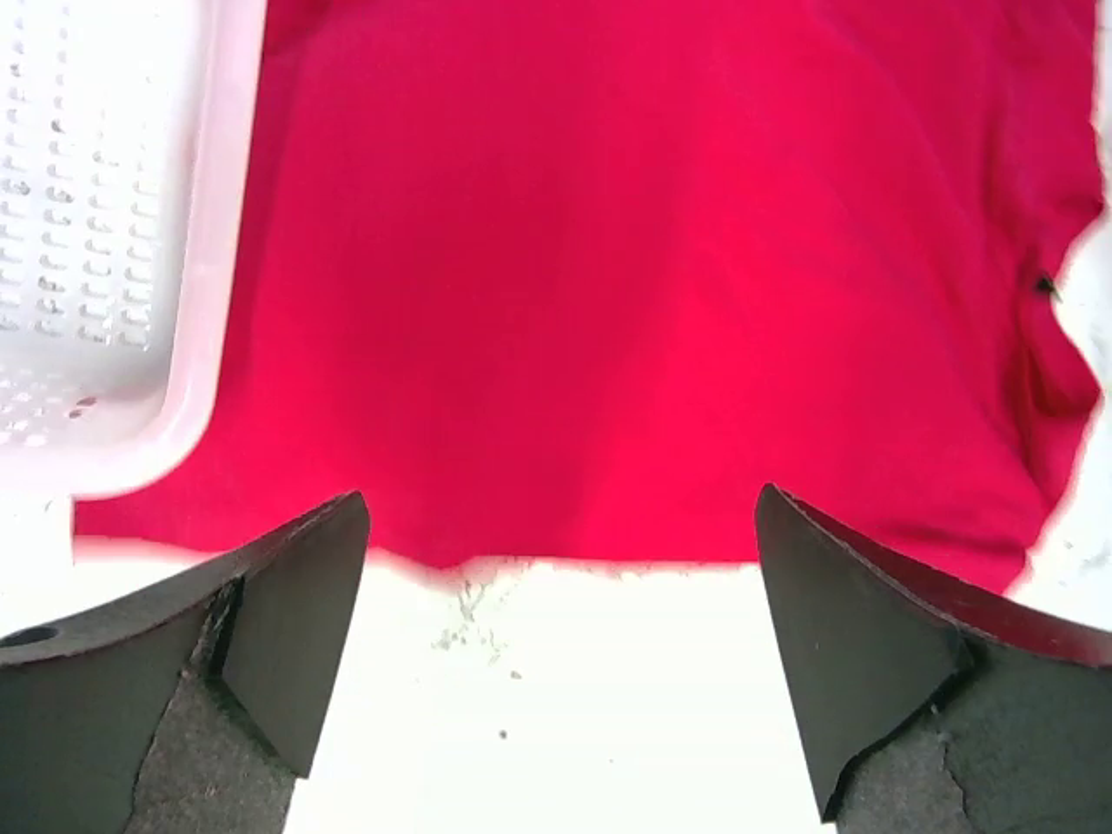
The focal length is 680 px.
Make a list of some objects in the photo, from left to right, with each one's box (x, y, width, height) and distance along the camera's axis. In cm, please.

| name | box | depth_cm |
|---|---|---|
| white plastic basket | [0, 0, 266, 634] | 29.0 |
| red cloth | [78, 0, 1024, 589] | 35.4 |

